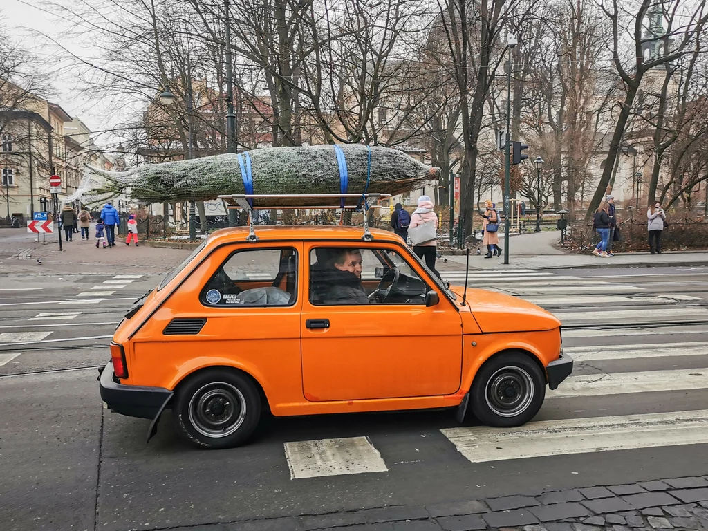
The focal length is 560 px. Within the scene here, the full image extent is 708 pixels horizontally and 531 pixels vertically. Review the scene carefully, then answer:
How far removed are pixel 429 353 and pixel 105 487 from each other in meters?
2.45

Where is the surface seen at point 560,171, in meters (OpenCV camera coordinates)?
(16.11, -7.37, 43.88)

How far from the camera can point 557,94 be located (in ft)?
162

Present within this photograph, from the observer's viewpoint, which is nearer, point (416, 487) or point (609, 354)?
point (416, 487)

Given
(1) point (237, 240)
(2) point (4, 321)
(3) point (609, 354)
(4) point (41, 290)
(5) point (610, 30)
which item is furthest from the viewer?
(5) point (610, 30)

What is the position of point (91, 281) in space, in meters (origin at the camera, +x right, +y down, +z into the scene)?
(-6.77, 0.42, 14.49)

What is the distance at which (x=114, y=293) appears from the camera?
12375 millimetres

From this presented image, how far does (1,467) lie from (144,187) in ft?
7.49

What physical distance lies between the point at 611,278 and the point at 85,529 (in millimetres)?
13901

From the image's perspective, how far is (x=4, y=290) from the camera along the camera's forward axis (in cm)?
1305

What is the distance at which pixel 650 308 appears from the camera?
32.5ft

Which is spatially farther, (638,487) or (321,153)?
(321,153)

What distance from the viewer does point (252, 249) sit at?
4367 mm

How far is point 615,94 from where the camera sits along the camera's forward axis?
110ft

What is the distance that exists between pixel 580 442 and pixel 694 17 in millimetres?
26261

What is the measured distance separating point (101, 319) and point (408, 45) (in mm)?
11071

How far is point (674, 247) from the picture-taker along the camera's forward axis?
840 inches

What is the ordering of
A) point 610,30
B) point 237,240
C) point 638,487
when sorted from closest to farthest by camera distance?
point 638,487 < point 237,240 < point 610,30

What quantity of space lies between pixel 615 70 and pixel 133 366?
34320 mm

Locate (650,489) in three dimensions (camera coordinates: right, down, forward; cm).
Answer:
(191, 144, 361)

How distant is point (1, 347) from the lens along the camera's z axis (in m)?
7.50

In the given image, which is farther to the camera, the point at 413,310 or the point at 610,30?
the point at 610,30

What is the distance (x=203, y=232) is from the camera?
92.3 ft
